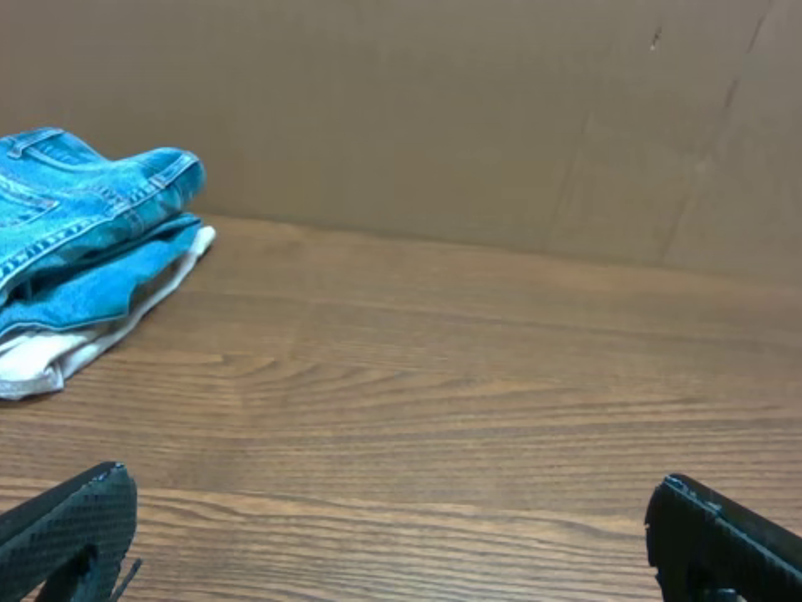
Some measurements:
Right now, the denim @ column 20, row 231 is 35.6 cm from the gripper tips.
